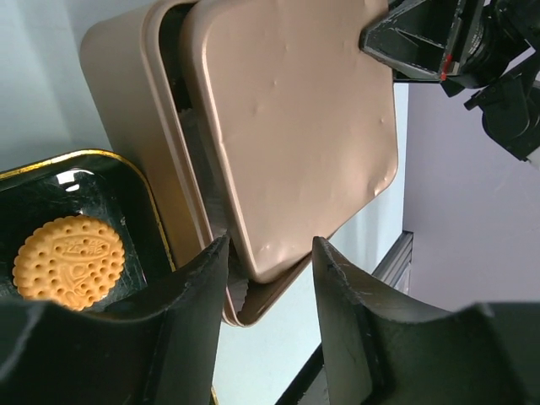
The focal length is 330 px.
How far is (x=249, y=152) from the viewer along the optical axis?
0.175 m

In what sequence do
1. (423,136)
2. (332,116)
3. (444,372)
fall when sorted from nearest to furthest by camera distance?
1. (444,372)
2. (332,116)
3. (423,136)

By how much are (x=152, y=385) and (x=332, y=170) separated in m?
0.200

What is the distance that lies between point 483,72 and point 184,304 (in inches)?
14.61

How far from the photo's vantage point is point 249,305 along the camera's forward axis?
0.711 feet

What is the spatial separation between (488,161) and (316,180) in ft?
1.926

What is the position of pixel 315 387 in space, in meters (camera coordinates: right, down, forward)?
(0.059, 0.251, 0.449)

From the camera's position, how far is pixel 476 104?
32.4 cm

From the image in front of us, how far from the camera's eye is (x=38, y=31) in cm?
14.6

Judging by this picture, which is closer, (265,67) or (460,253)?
(265,67)

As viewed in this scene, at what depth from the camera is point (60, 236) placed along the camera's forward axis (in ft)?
0.501

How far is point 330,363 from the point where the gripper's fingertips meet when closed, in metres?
0.060

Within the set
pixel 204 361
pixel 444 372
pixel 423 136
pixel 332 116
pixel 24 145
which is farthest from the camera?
pixel 423 136

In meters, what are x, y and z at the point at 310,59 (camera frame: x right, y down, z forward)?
(0.023, -0.089, 0.200)

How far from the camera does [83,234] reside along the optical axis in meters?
0.161

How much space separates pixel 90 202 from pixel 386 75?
0.238 metres

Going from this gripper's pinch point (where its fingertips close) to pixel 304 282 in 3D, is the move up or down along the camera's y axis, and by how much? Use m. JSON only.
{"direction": "down", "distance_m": 0.072}

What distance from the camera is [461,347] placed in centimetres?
3.7

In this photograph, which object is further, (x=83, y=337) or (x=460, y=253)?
(x=460, y=253)

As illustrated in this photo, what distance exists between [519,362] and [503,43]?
38.9 cm

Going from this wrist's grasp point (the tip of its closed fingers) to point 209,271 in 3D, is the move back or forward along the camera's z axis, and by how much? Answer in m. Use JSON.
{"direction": "back", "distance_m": 0.044}

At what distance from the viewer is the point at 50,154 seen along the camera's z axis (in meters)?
0.157

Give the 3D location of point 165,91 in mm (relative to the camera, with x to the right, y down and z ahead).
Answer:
(-45, -48, 137)

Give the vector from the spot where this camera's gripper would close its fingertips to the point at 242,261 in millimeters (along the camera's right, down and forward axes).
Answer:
(-16, 16, 47)

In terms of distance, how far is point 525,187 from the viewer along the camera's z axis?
0.636 meters

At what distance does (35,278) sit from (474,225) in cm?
78.6

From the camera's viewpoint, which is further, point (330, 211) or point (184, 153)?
point (330, 211)
